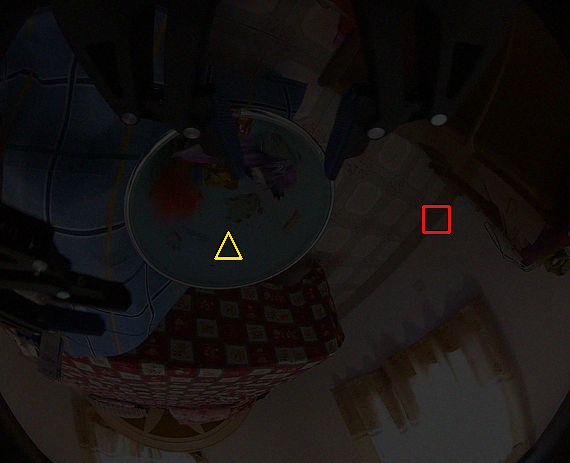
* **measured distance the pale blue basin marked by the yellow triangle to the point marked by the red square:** 154.9 cm
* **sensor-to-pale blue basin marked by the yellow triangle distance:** 33.3 cm
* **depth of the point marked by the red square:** 131.9 cm
